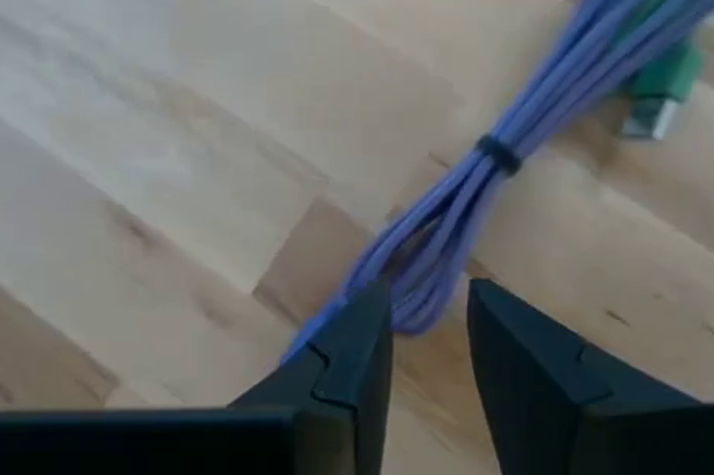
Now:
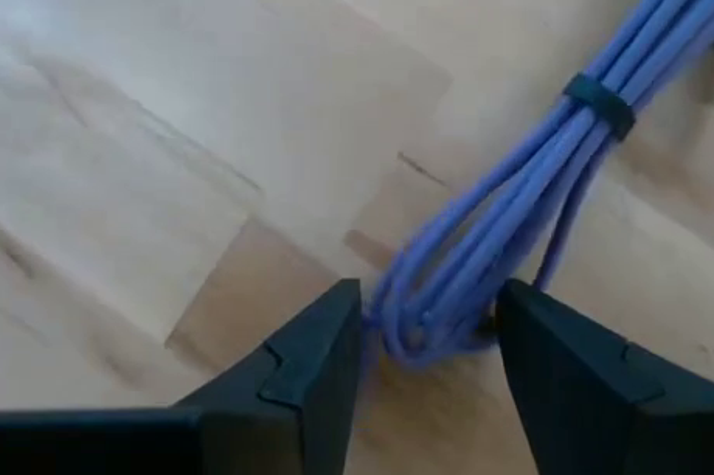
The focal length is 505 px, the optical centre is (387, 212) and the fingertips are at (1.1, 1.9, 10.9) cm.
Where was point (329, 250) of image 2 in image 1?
[376, 222]
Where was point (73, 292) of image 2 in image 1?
[182, 259]
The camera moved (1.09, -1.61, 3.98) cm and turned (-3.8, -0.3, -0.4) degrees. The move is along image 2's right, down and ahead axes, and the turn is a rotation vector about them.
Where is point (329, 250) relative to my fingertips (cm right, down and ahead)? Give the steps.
Match in image 1: (376, 222)
Lens distortion: small
Without the rotation = (376, 222) rotated by (3.8, 0.3, 0.4) degrees = (379, 188)
Disparity in y = 188 − 250 = -62 px
Pixels from centre = 188 − 212 = -24 px
Depth = (focal length × move down − pixels from centre × move ahead) / disparity = (505 × (-1.61) − (-24) × 3.98) / (-62) = (-813.05 − (-95.52)) / (-62) = -717.53 / (-62) = 11.6 cm
Right of the camera = (x − centre x) × depth / focal length = (329 − 387) × 11.6 / 505 = -1.3 cm
Down from the camera = (y − centre y) × depth / focal length = (250 − 212) × 11.6 / 505 = 0.9 cm
From the fingertips = (right, down, depth) − fingertips = (-1.3, 0.9, 11.6) − (1.1, 1.9, 10.9) = (-2.4, -1.0, 0.7) cm
Between the fingers? maybe
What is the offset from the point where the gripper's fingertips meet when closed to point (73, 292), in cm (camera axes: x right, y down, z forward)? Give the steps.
Match in image 1: (182, 259)
Lens distortion: small
Without the rotation = (182, 259) rotated by (3.8, 0.3, 0.4) degrees = (186, 224)
Disparity in x = 186 − 73 = 113 px
Pixels from centre = 186 − 387 = -201 px
Depth = (focal length × move right − pixels from centre × move ahead) / disparity = (505 × 1.09 − (-201) × 3.98) / 113 = (550.45 − (-799.98)) / 113 = 1350.43 / 113 = 12.0 cm
Right of the camera = (x − centre x) × depth / focal length = (73 − 387) × 12.0 / 505 = -7.5 cm
Down from the camera = (y − centre y) × depth / focal length = (292 − 212) × 12.0 / 505 = 1.9 cm
From the fingertips = (right, down, depth) − fingertips = (-7.5, 1.9, 12.0) − (1.1, 1.9, 10.9) = (-8.6, 0.0, 1.1) cm
Between the fingers? no
